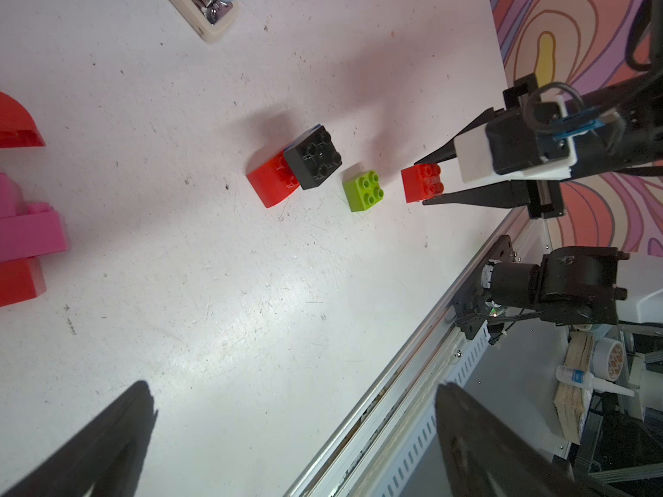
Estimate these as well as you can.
Would a 0.7 inches gap between the fingers be wide enough for the black brick located at x=314, y=163? True or false?
False
Please state how far the black brick located at x=314, y=163 has to travel left/right, up/down and forward/back, in directions relative to the camera, to get to the curved red brick located at x=270, y=186. (in inches)
left by 1.3, down by 0.5 and forward by 0.9
